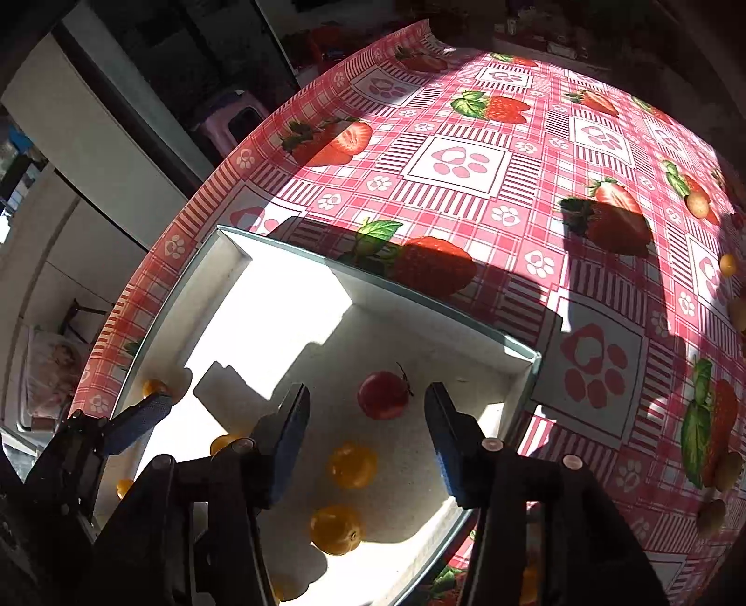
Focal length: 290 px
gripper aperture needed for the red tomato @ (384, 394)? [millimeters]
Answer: 24 millimeters
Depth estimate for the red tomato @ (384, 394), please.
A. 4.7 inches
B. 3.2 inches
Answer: A
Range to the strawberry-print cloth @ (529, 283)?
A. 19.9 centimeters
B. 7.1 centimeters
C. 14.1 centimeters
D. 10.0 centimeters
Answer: C
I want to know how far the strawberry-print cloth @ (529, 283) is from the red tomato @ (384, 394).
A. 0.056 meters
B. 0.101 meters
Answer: B
